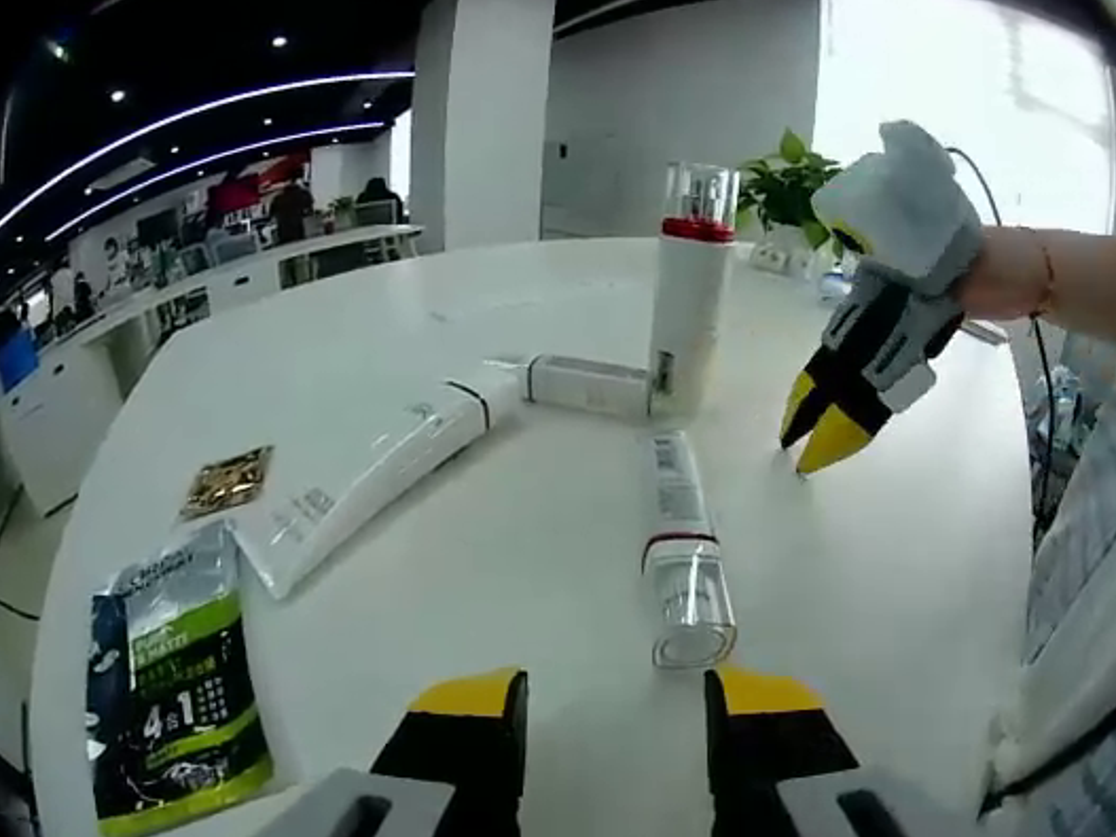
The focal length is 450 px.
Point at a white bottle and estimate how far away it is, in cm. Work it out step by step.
Location: (689, 301)
Edges: (657, 287), (723, 296)
Span in pixels = √((723 - 657)² + (296 - 287)²) = 67 px
Real span ≈ 4.1 cm
Depth = focal length · real span / span in pixels = 450 · 4.1 / 67 = 27.5 cm
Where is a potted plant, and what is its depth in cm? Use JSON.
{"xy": [784, 185], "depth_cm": 85.8}
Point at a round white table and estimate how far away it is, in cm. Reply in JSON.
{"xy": [441, 609], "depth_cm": 15.8}
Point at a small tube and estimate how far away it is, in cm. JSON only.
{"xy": [589, 382], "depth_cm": 28.7}
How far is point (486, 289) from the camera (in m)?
0.586
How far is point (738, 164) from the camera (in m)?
2.104
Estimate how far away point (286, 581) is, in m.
0.152
